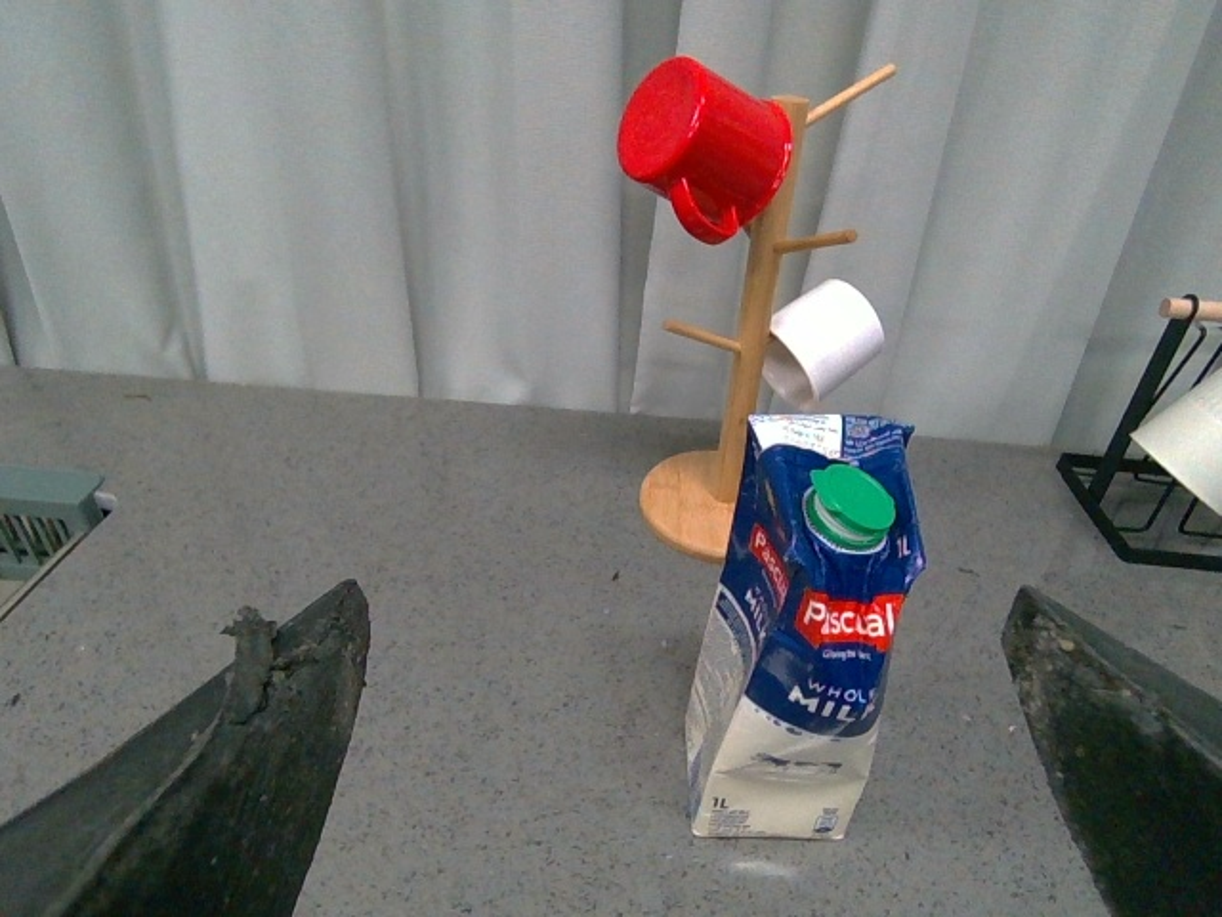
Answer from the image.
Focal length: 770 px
Between the green cap at x=850, y=507 and the mug rack at x=690, y=491, the one that lies farther from the camera is the mug rack.
Between the red mug at x=711, y=144 and the milk carton at x=825, y=558, the one that lies farther from the camera is the red mug.
The width across the red mug at x=711, y=144 works out to 93 millimetres.
Based on the photo, the length of the cup at x=829, y=333 is estimated at 89 millimetres.
The true width of the cup at x=829, y=333 is 62 millimetres.
